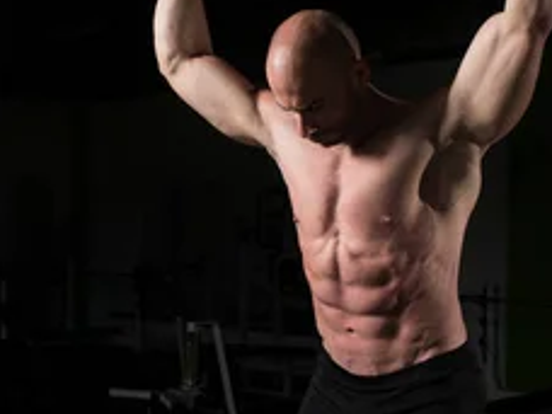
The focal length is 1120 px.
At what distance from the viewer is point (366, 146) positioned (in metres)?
1.69

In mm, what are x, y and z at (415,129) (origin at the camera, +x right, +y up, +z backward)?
(203, 113, -1667)

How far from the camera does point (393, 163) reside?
1656 millimetres

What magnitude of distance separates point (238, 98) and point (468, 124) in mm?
420

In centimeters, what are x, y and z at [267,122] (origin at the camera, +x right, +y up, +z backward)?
(-1, 14, -184)

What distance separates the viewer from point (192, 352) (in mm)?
4603

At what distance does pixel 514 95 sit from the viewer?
157 centimetres

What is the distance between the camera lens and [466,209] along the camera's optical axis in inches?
67.2

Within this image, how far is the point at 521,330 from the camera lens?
7044 millimetres

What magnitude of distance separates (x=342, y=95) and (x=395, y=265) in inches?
10.3

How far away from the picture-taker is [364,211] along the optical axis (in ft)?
5.47

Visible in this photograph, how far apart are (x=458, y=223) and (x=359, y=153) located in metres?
0.18

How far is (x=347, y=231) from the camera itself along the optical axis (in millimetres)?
1692

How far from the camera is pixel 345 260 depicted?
5.57 feet

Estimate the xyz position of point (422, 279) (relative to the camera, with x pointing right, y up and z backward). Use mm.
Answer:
(217, -109, -1680)

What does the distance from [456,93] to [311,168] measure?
0.25m
